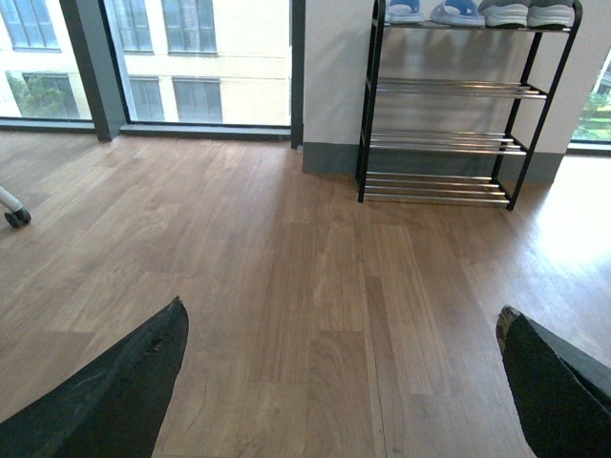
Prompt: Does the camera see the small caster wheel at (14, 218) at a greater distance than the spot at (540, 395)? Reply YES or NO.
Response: YES

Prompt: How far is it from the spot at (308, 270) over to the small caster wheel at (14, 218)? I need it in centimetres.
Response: 87.1

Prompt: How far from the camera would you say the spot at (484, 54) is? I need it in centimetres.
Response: 116.3

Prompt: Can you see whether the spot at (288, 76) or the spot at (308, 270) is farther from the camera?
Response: spot at (288, 76)

